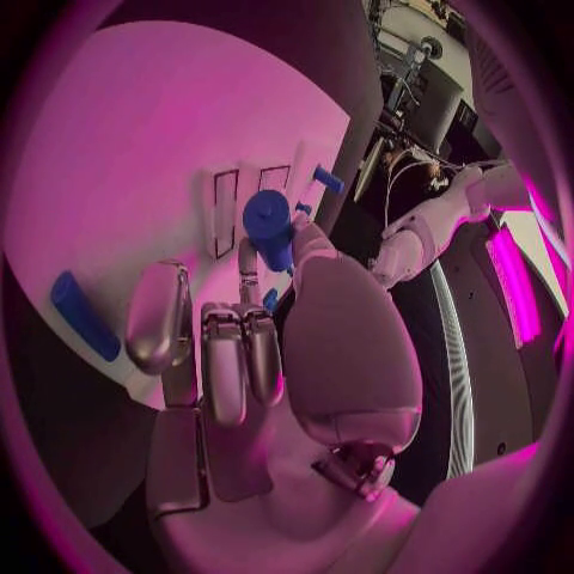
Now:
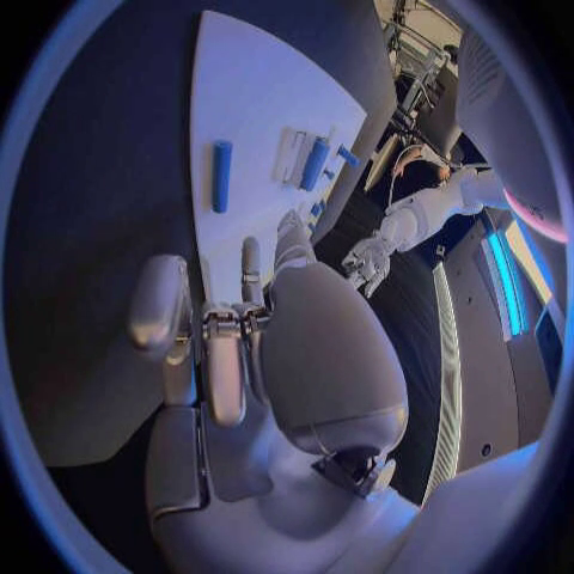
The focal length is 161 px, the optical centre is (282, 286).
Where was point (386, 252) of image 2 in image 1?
[387, 287]
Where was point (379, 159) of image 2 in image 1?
[367, 166]
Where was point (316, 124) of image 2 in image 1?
[266, 148]
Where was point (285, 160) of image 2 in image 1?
[210, 230]
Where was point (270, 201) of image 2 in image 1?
[212, 282]
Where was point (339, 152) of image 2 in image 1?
[315, 177]
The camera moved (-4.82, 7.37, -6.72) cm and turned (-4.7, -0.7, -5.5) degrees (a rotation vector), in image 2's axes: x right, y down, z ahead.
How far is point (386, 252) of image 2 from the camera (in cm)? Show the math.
In image 1: (387, 287)
Lens distortion: too large to triangulate
Depth ≈ 38.3 cm
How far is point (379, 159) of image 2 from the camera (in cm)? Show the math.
In image 1: (367, 166)
Lens distortion: too large to triangulate
Depth ≈ 127.1 cm
